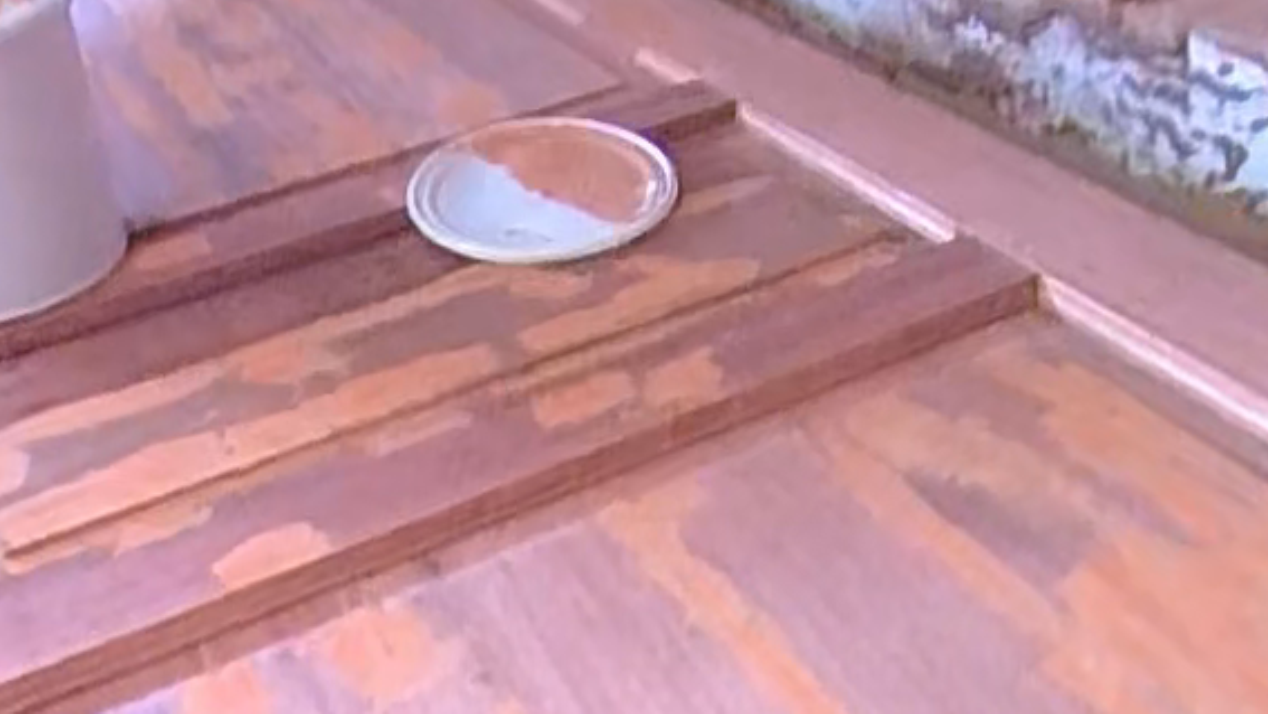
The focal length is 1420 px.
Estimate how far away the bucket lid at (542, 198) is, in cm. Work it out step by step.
Edge pixels: (404, 190), (680, 190)
Actual size ≈ 18.8 cm
Apparent size = 680 − 404 = 276 px
Depth = focal length × actual size / apparent size = 1420 × 18.8 / 276 = 96.7 cm
